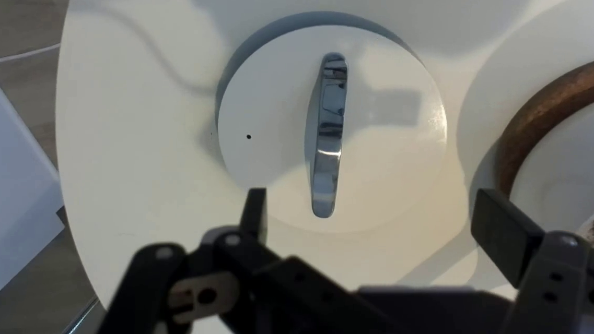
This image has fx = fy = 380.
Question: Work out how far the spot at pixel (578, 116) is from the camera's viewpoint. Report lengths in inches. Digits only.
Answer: 11.3

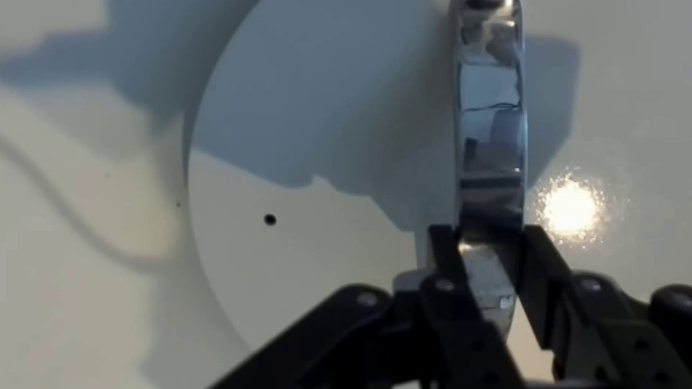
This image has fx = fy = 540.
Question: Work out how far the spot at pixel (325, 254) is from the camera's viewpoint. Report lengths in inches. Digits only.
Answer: 8.1

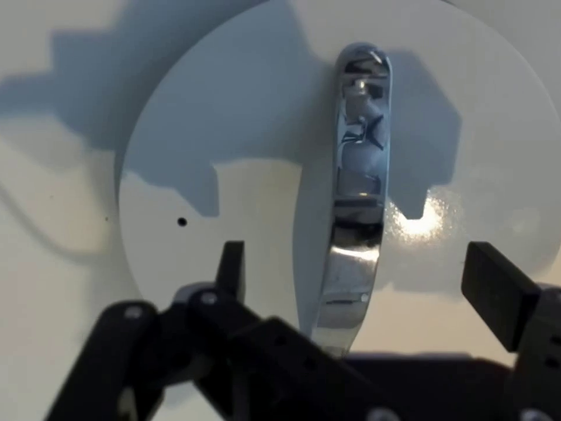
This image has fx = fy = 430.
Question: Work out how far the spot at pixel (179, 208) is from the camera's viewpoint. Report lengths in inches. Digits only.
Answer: 7.8

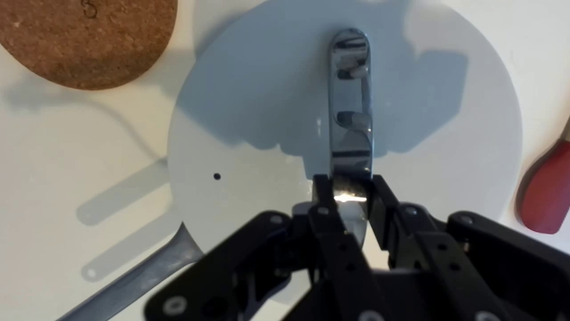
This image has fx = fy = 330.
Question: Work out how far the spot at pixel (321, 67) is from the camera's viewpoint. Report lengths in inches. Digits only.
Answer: 6.7

